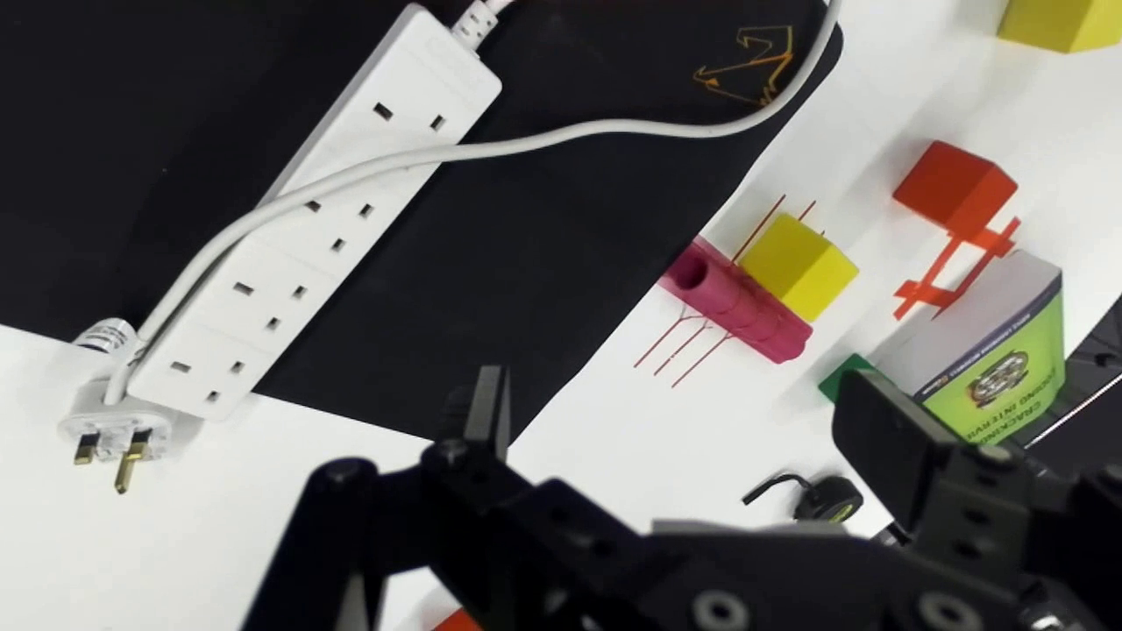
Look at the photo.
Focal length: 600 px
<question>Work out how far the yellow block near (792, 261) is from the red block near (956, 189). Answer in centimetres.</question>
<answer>Close to 13.8 centimetres.</answer>
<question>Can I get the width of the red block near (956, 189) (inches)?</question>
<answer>The red block near (956, 189): about 2.6 inches.</answer>
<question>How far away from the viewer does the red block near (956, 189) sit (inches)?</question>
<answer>Maybe 16.9 inches.</answer>
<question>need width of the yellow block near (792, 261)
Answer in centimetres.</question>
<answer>Probably around 6.7 centimetres.</answer>
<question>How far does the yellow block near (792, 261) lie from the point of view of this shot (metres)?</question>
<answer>The depth is 0.410 metres.</answer>
